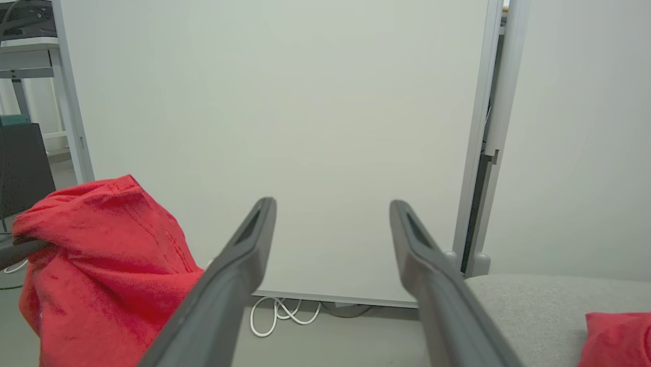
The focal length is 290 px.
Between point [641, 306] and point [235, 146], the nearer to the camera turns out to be point [641, 306].
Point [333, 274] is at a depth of 0.77 meters.
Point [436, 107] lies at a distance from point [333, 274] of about 0.49 meters.
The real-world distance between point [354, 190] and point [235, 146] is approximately 0.31 meters.
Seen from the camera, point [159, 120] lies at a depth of 0.71 meters.
